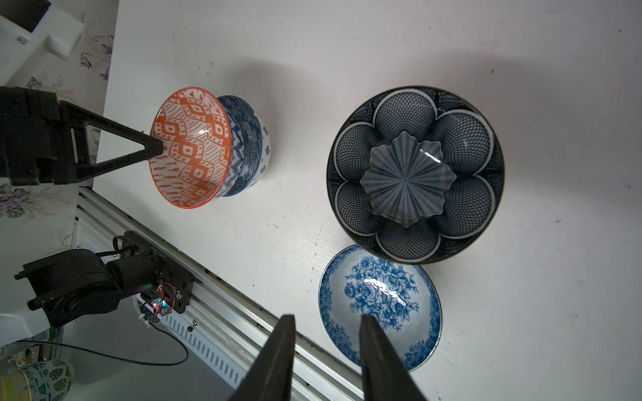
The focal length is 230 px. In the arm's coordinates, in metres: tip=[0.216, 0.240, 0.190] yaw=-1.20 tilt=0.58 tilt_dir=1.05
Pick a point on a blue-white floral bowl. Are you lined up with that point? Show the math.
Blue-white floral bowl: pixel (382, 288)
Where the gripper would land: (382, 243)
Error right in the image: about 0.001 m
Error up in the image: about -0.047 m
Image right, in the arm's axes = (cos(yaw), sin(yaw)) = (cos(-1.20), sin(-1.20)) = (0.362, -0.932)
Image up, in the arm's axes = (-sin(yaw), cos(yaw)) = (0.932, 0.362)
Move = error right * image right + error up * image up = 0.001 * (0.362, -0.932) + (-0.047) * (0.932, 0.362) = (-0.043, -0.018) m
Target = tip + move = (0.216, 0.240) + (-0.043, -0.018) = (0.173, 0.222) m
Length of the move = sqrt((-0.043)^2 + (-0.018)^2) = 0.047 m
Lined up (within 0.02 m)? 0.047 >= 0.02, so no
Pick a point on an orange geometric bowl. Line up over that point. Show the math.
Orange geometric bowl: pixel (190, 126)
Where the gripper would land: (382, 243)
Error right in the image: about -0.210 m
Error up in the image: about 0.127 m
Image right, in the arm's axes = (cos(yaw), sin(yaw)) = (cos(-1.20), sin(-1.20)) = (0.362, -0.932)
Image up, in the arm's axes = (-sin(yaw), cos(yaw)) = (0.932, 0.362)
Move = error right * image right + error up * image up = -0.210 * (0.362, -0.932) + 0.127 * (0.932, 0.362) = (0.042, 0.242) m
Target = tip + move = (0.216, 0.240) + (0.042, 0.242) = (0.258, 0.482) m
Length of the move = sqrt(0.042^2 + 0.242^2) = 0.246 m
Lined up to begin with (within 0.02 m)? 0.246 >= 0.02, so no
